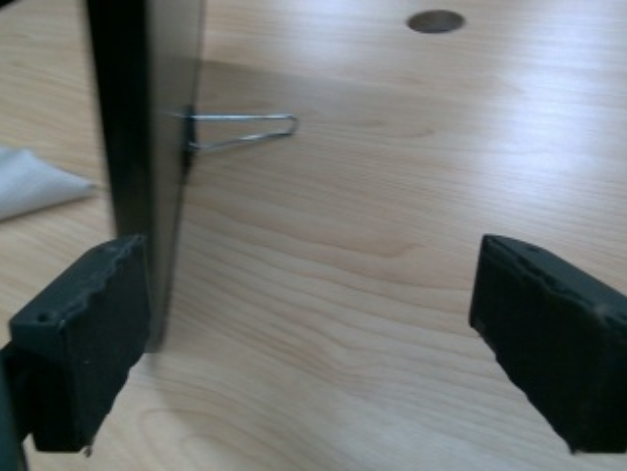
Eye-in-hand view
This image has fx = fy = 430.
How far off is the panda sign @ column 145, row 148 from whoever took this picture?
11.2 centimeters
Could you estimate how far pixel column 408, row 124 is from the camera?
28.8 centimeters
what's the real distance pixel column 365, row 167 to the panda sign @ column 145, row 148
16.9 centimeters
